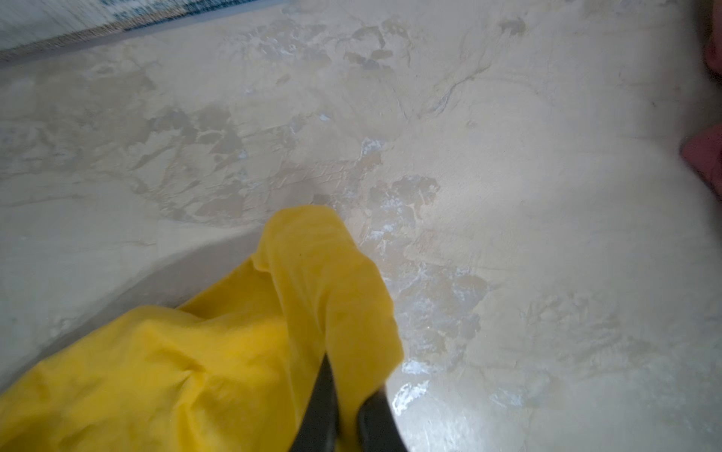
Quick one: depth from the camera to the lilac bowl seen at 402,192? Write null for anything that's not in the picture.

null

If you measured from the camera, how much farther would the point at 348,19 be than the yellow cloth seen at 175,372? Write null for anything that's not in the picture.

Roughly 5.6 centimetres farther from the camera.

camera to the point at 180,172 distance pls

That's 22.1 centimetres.

